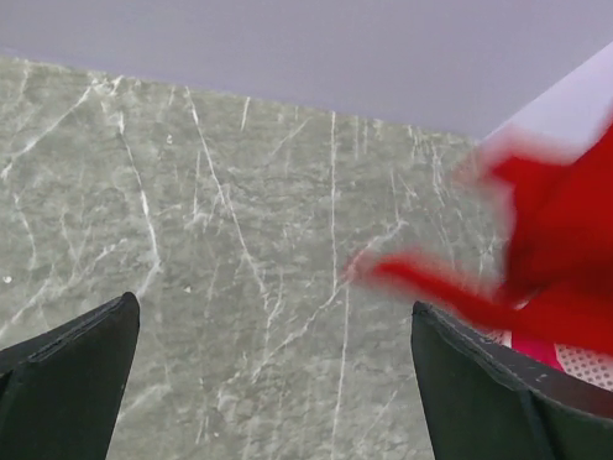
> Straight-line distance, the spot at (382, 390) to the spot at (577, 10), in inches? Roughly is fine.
23 inches
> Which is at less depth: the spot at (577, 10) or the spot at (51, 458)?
the spot at (51, 458)
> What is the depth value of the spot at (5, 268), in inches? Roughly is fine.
18 inches
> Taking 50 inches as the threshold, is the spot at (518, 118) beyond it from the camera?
no
